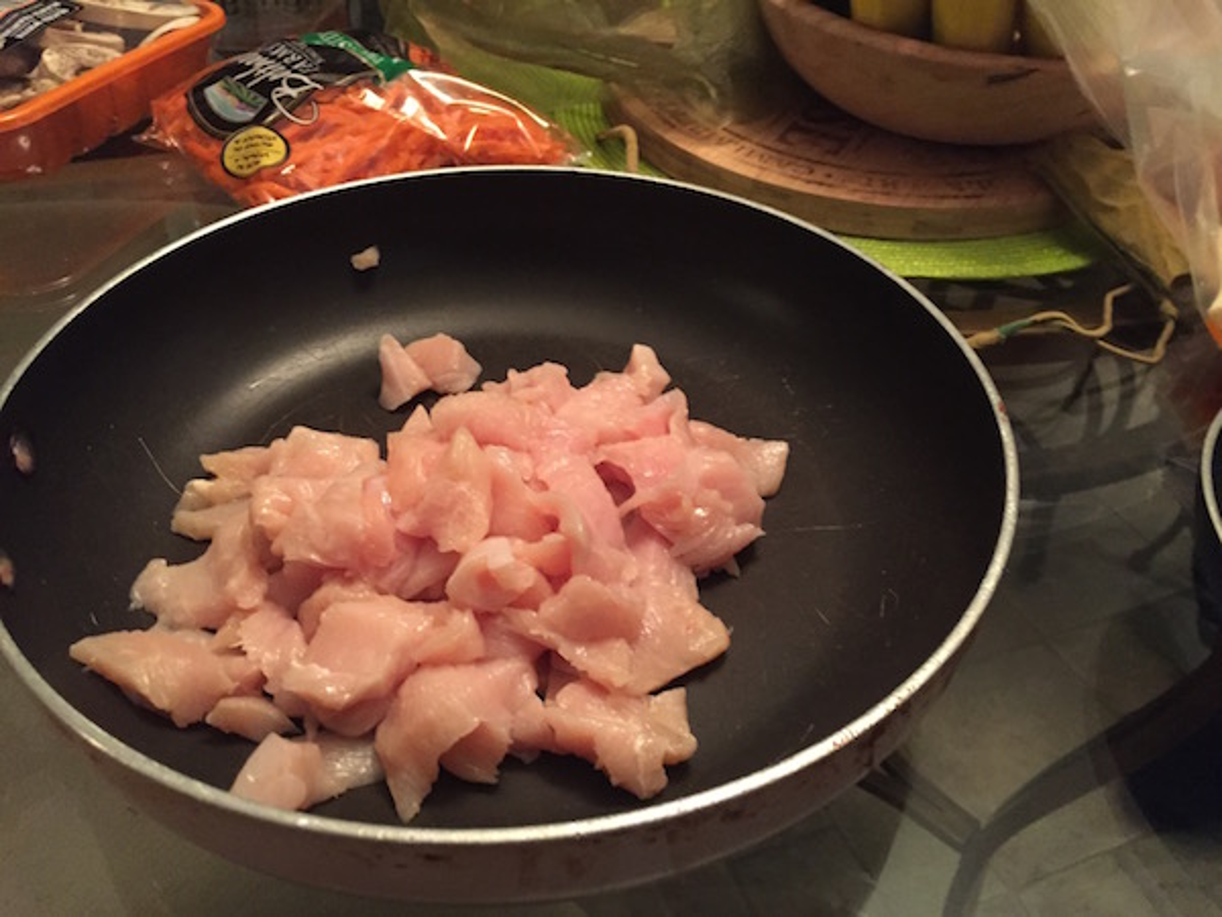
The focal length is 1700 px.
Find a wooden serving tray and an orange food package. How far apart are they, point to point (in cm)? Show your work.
Wooden serving tray: at (844, 170), depth ≈ 76.0 cm
Orange food package: at (341, 119), depth ≈ 77.1 cm
Offset across the image ≈ 22.8 cm
Depth offset = 77.1 - 76.0 = 1.1 cm
Total distance = √(offset across the image² + depth offset²) = √(22.8² + 1.1²) = 22.8 cm
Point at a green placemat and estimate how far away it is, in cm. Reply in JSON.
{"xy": [886, 251], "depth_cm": 73.7}
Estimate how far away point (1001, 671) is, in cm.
62.7
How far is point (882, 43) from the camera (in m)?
0.73
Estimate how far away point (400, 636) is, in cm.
56.6
